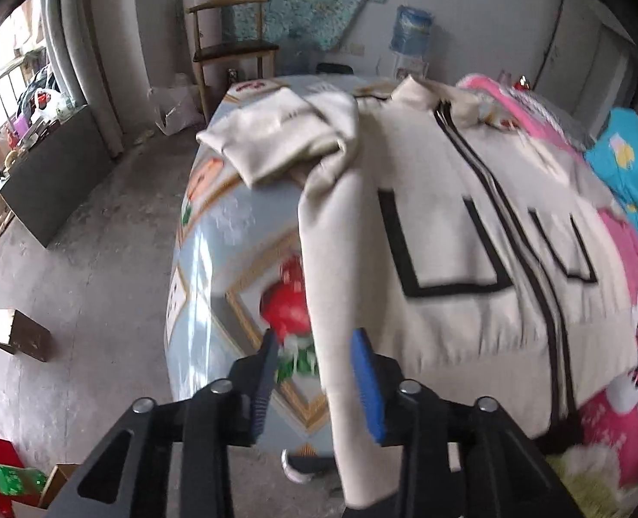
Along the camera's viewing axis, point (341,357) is 15.1 cm out.
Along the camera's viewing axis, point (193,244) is 22.5 cm out.
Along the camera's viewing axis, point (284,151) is 25.5 cm out.
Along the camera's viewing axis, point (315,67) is 143.5 cm out.
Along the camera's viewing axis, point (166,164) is 98.4 cm out.
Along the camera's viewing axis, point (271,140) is 26.3 cm out.
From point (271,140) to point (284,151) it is 2.5 cm.
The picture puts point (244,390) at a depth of 7.5 cm.
